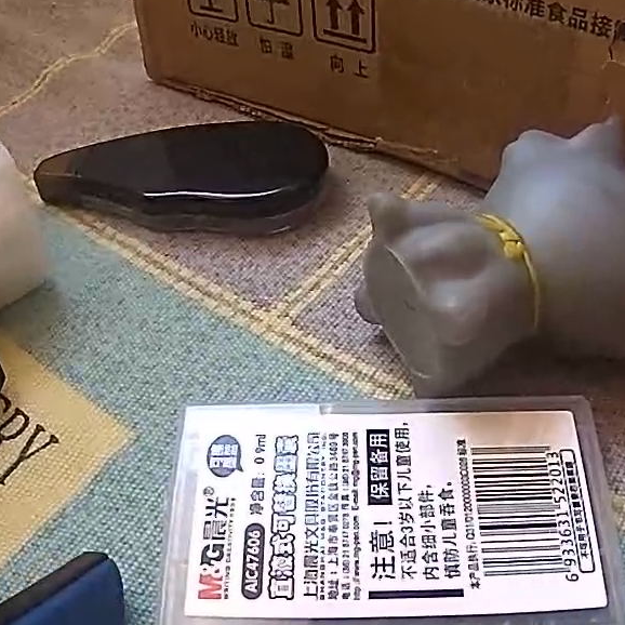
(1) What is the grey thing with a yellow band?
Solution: It is a grey animal-shaped figurine lying on its side.
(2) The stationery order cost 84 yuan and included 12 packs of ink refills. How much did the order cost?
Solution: The order cost 84 yuan.
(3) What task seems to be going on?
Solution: Possibly picking up or sorting small tabletop items.
(4) Say how far the barcode label @ (391, 527) is from the black oval case @ (186, 175). Reply in plain English.
Solution: I'd say 0.120 m.
(5) From end to end, how long is the barcode label @ (391, 527)? Reply in plain English.
Solution: around 0.080 m
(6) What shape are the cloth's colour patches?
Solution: Diamonds
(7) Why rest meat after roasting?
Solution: Resting lets the juices settle back through the meat so it stays moist when cut.
